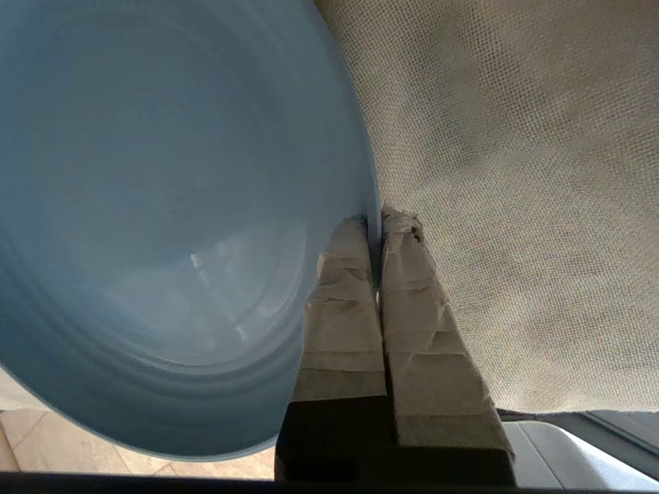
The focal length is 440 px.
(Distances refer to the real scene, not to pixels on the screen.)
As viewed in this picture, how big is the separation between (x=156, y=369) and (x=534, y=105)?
0.180m

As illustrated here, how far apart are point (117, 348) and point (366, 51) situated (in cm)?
16.7

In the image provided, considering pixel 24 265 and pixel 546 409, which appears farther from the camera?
pixel 24 265

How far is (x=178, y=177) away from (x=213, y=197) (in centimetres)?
1.6

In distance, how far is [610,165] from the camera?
9.1 cm

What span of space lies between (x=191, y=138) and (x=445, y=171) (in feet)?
0.300

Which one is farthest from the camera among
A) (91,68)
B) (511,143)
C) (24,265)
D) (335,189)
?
(24,265)

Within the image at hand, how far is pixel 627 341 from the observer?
11.2 cm

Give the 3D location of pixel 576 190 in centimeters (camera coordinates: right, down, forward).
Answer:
(5.6, -1.3, 9.8)

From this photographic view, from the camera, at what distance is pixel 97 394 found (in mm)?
191

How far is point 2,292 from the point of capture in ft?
0.639

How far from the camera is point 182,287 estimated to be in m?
0.187

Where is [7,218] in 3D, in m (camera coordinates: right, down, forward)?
(-0.141, -0.012, 0.194)

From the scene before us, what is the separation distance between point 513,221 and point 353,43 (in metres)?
0.061

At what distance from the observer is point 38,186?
19.0 centimetres

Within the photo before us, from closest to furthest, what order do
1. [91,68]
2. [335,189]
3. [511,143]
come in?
[511,143] < [335,189] < [91,68]

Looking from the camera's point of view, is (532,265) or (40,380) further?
(40,380)

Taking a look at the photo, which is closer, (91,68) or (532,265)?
(532,265)

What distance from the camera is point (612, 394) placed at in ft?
0.417

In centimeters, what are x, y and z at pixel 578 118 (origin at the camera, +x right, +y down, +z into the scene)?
(5.2, -2.7, 9.0)

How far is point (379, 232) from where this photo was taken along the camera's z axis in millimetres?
121

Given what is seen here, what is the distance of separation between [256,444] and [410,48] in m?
0.140

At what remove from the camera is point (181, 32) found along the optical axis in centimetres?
13.9
